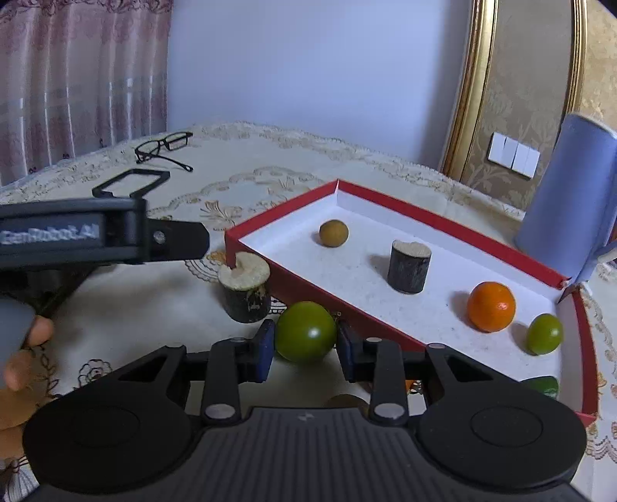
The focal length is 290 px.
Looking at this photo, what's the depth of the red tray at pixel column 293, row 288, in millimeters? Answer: Around 188 millimeters
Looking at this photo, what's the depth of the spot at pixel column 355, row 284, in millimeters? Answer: Around 232 millimeters
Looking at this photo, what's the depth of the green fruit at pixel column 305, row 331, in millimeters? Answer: Around 127 millimeters
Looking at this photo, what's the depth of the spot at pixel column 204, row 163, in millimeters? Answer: Around 448 millimeters
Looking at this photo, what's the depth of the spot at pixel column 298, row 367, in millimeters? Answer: Around 164 millimeters
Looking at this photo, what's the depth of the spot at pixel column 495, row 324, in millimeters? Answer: Around 186 millimeters
